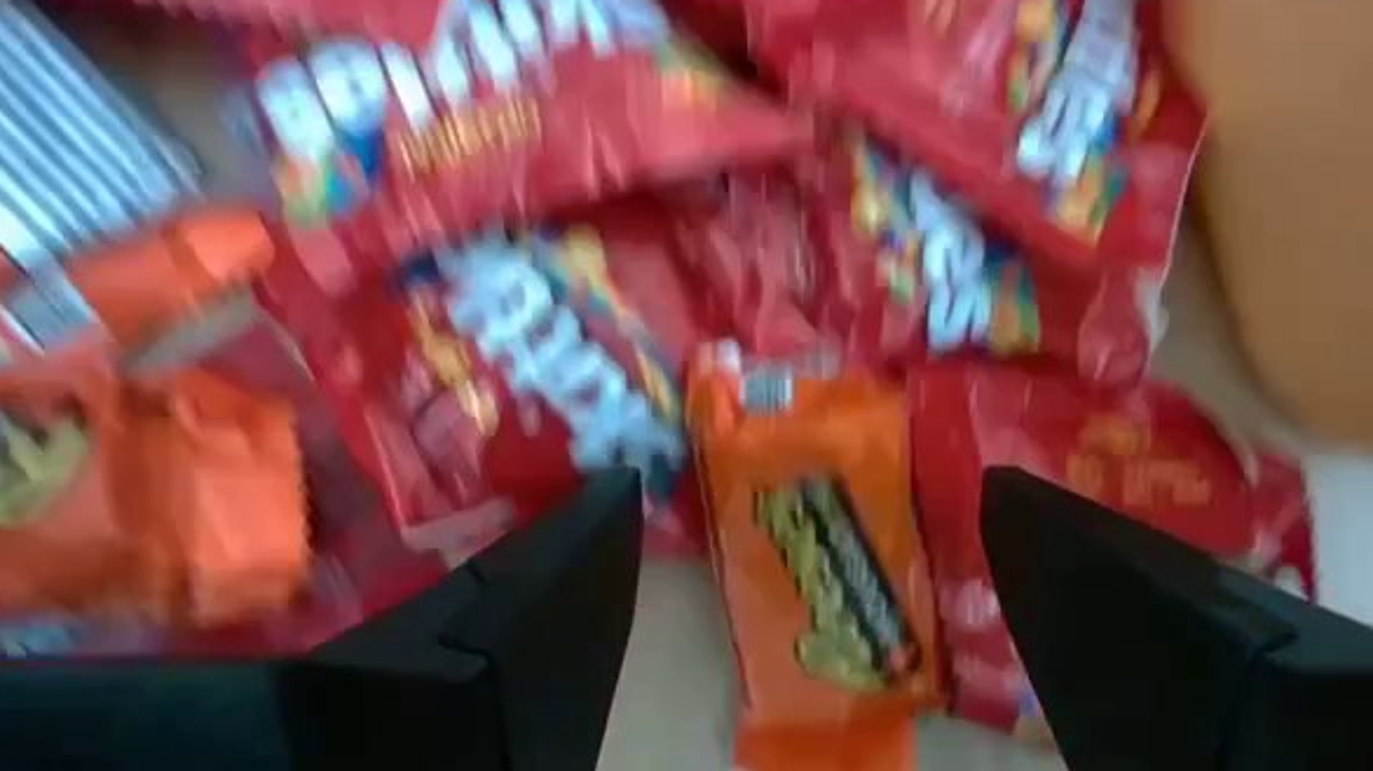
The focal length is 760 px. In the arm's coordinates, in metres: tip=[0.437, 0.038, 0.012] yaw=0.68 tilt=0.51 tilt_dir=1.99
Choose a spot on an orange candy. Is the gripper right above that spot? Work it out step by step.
Orange candy: at (811, 544)
Where the gripper would land: (815, 485)
Error right in the picture ≈ -0.001 m
Error up in the picture ≈ -0.009 m
Picture right, in the arm's axes = (cos(yaw), sin(yaw)) = (cos(0.68), sin(0.68)) = (0.778, 0.629)
Picture up, in the arm's axes = (-sin(yaw), cos(yaw)) = (-0.629, 0.778)
Move = error right * picture right + error up * picture up = -0.001 * (0.778, 0.629) + (-0.009) * (-0.629, 0.778) = (0.005, -0.008) m
Target = tip + move = (0.437, 0.038) + (0.005, -0.008) = (0.442, 0.030) m
Distance to move = sqrt(0.005^2 + (-0.008)^2) = 0.009 m
Lined up (within 0.02 m)? 0.009 < 0.02, so yes
